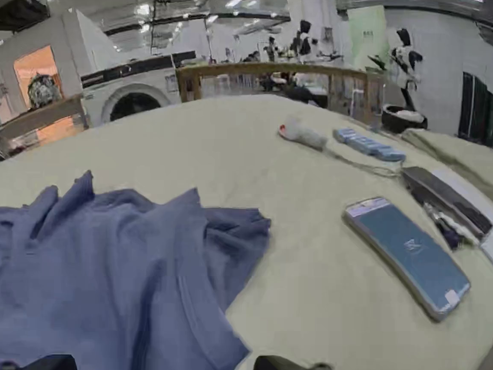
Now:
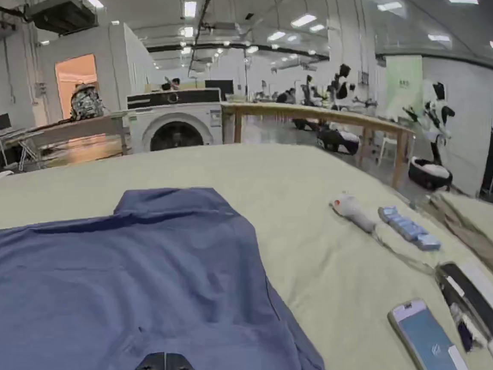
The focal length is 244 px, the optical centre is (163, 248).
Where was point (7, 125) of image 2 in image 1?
out of view
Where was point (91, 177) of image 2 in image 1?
[48, 155]
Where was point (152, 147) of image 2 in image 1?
[111, 121]
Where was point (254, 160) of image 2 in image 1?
[205, 111]
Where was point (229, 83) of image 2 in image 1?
[192, 54]
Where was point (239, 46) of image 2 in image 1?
[199, 17]
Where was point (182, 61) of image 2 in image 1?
[143, 40]
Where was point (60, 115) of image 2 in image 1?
[24, 110]
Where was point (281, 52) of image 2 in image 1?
[242, 18]
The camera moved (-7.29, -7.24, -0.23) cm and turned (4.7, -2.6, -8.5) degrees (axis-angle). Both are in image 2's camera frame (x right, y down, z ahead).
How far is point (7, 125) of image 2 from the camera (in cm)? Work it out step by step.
Match in image 1: out of view, so can't triangulate
Depth by eye ≈ 457.5 cm
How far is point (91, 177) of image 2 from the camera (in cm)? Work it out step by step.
Match in image 1: (48, 155)
Lens distortion: too large to triangulate
Depth by eye ≈ 79.3 cm
